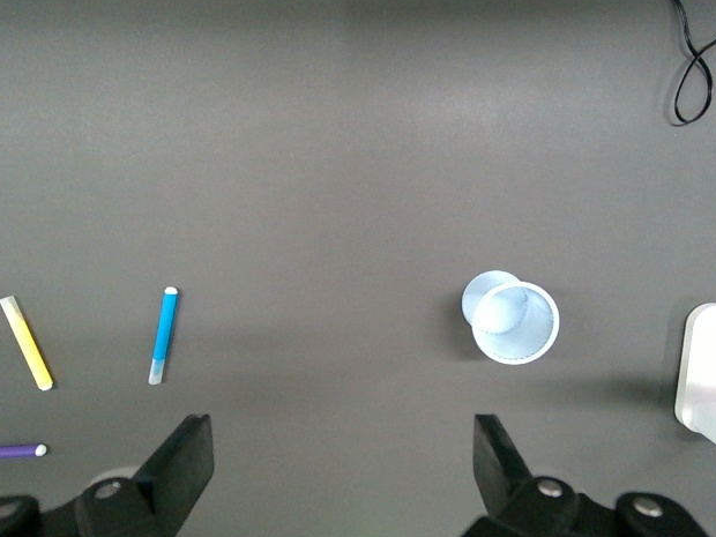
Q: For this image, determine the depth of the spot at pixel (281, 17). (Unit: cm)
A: About 51.2 cm.
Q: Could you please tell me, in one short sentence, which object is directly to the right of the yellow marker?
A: The blue marker is to the right of the yellow marker.
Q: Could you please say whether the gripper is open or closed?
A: It is open
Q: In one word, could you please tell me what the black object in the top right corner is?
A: Cable
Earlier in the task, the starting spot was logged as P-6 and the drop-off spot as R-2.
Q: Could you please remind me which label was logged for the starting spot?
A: It was P-6
